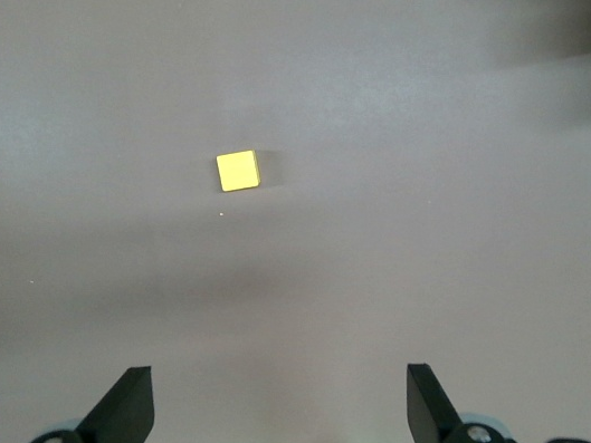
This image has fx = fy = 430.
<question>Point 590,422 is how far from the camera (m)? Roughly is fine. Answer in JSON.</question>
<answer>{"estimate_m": 0.70}</answer>
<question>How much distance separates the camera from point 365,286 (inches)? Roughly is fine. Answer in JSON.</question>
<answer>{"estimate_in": 26}</answer>
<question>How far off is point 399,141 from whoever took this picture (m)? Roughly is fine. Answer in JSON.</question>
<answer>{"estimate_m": 0.63}</answer>
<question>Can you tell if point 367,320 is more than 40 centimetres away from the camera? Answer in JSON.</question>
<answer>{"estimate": true}</answer>
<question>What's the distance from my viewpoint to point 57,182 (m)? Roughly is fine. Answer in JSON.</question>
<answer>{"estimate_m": 0.65}</answer>
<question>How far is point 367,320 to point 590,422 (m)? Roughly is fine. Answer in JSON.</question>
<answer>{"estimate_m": 0.42}</answer>
